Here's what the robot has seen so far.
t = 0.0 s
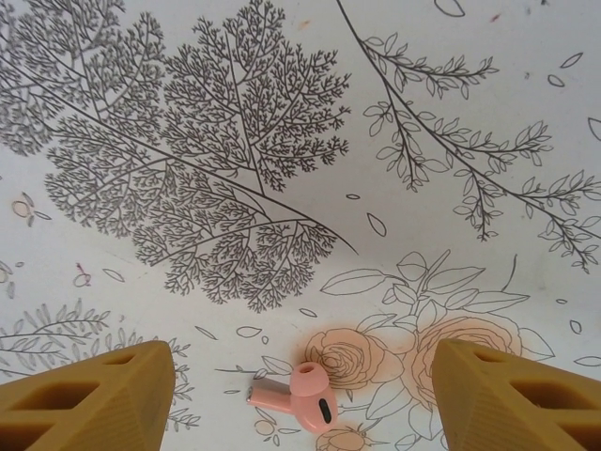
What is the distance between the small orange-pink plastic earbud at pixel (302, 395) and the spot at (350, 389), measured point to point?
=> 2.1 centimeters
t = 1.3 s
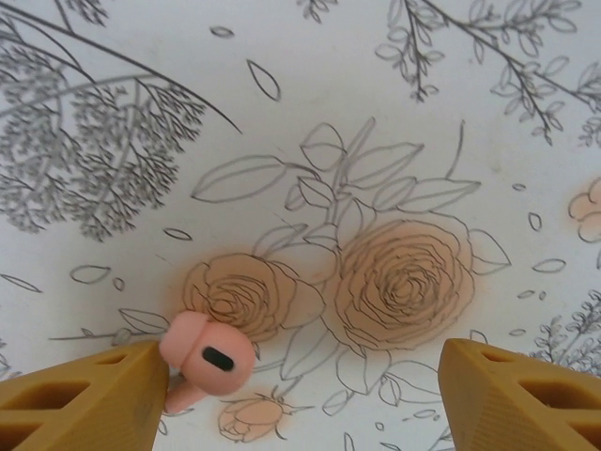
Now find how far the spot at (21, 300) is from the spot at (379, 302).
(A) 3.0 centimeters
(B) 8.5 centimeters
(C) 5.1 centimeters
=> B
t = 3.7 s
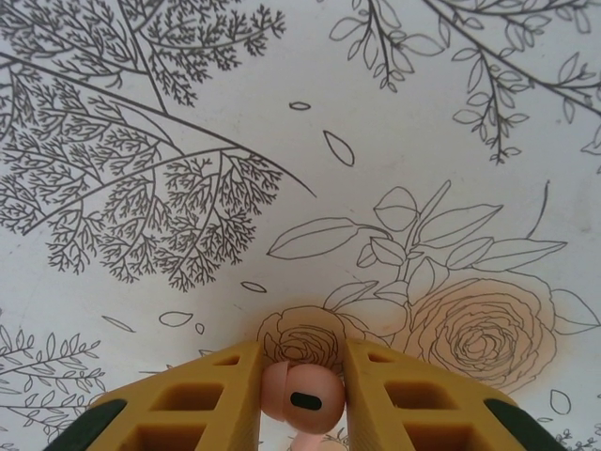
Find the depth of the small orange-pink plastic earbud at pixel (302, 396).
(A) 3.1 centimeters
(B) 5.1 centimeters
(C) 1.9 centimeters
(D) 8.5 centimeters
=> D
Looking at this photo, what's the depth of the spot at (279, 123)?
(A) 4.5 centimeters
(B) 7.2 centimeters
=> B
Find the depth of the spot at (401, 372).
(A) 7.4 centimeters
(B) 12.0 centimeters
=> A
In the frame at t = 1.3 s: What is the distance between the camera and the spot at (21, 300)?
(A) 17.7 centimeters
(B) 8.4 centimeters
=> B
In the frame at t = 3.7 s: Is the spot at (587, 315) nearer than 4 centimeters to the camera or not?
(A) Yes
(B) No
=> B
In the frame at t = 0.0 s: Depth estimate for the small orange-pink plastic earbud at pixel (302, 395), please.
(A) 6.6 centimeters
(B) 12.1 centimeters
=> B
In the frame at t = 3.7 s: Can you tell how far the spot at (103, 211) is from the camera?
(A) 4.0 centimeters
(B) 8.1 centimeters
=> B
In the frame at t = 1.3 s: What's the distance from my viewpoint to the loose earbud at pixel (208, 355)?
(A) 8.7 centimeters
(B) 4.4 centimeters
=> A
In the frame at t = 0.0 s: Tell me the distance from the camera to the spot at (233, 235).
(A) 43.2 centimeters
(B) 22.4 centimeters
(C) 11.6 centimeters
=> C
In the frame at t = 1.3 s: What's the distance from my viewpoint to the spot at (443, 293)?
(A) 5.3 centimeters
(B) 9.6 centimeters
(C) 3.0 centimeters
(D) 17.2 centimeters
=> B
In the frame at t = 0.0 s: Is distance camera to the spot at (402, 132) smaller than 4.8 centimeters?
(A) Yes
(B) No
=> B
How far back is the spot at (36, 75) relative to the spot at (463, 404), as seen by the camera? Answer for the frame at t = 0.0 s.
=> 2.6 centimeters
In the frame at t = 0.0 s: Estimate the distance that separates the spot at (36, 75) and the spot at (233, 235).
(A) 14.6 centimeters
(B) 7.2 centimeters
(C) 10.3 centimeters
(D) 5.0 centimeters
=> B
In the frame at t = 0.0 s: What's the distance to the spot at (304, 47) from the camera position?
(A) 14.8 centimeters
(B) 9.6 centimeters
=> B
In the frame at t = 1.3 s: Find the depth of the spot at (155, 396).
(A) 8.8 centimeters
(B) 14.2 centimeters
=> A
